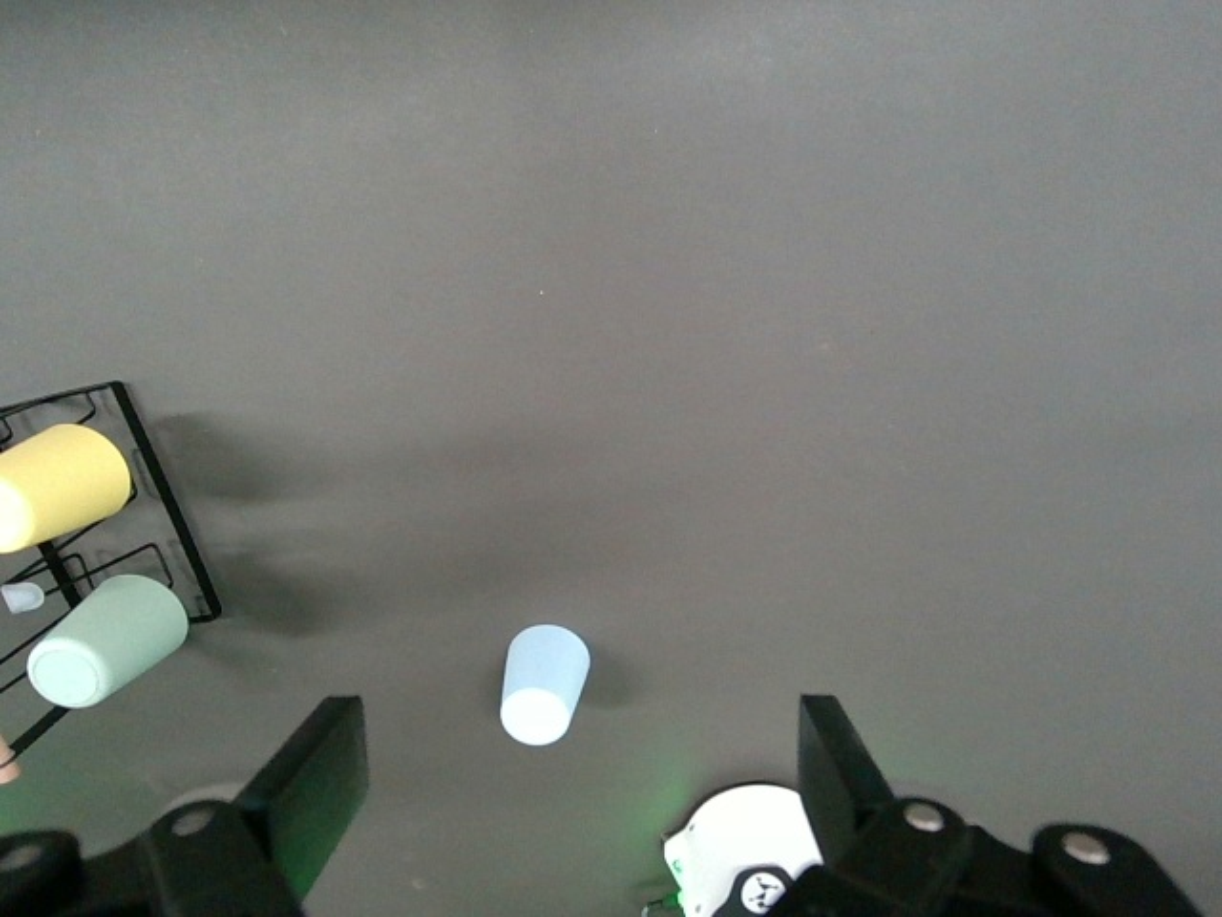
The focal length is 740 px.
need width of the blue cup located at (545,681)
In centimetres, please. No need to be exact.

7cm.

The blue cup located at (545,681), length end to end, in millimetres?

106mm.

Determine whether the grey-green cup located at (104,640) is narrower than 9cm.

Yes.

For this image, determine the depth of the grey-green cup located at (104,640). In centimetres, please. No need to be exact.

52cm.

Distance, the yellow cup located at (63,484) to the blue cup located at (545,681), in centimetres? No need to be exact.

38cm.

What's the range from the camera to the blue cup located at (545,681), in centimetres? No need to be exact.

60cm.

